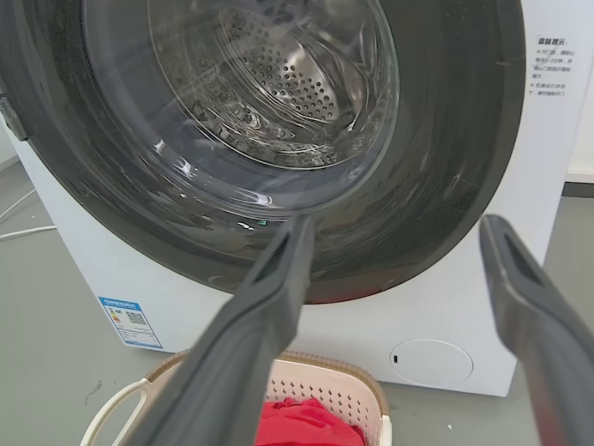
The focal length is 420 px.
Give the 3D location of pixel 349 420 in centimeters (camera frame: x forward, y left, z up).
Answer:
(55.9, -6.7, -25.5)

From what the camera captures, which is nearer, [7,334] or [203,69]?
[203,69]

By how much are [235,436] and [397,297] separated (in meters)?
0.47

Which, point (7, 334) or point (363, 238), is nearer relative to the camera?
point (363, 238)

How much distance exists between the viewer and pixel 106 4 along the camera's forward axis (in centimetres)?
43.3

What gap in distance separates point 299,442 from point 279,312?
1.631 feet

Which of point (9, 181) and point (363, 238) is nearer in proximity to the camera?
point (363, 238)

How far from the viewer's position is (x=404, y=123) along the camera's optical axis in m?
0.36

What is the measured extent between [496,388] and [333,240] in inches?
13.88

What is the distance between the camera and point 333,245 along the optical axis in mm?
456

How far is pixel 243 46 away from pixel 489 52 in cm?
26.0

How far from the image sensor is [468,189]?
34.5 cm

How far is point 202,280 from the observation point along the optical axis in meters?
0.55

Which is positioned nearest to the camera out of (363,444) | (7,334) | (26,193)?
(363,444)

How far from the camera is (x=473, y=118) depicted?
31.3 centimetres

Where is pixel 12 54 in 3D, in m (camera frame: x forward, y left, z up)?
(0.454, 0.268, 0.162)

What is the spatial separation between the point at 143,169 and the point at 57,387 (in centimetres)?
49.2

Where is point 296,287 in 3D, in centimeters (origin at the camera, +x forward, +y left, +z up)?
(10.3, 0.0, -1.5)

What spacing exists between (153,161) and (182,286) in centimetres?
20.7

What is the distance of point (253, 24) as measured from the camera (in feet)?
1.40

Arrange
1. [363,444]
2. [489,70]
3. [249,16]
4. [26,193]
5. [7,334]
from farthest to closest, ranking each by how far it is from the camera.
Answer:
1. [26,193]
2. [7,334]
3. [363,444]
4. [249,16]
5. [489,70]

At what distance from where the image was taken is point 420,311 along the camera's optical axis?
52.9 cm

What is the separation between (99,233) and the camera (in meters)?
0.63
